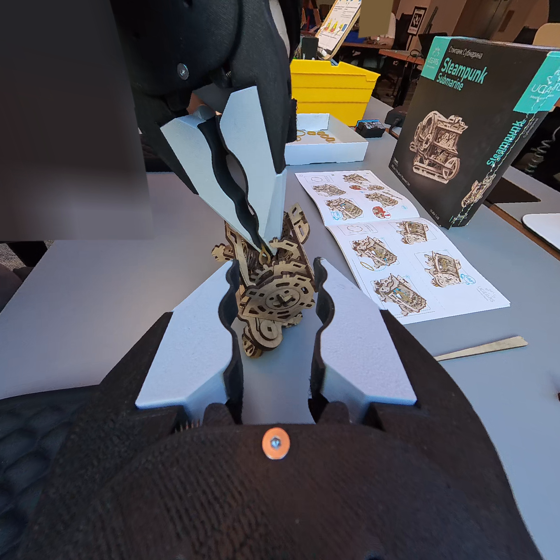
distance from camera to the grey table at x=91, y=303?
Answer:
20.7 centimeters
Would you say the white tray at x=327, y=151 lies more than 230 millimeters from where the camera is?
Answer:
Yes
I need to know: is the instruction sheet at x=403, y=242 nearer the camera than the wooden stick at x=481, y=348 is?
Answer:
No
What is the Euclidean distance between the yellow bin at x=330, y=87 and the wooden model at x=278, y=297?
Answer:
57.0 centimeters
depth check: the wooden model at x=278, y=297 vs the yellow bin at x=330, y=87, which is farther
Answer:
The yellow bin
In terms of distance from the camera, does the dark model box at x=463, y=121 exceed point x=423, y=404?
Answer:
Yes
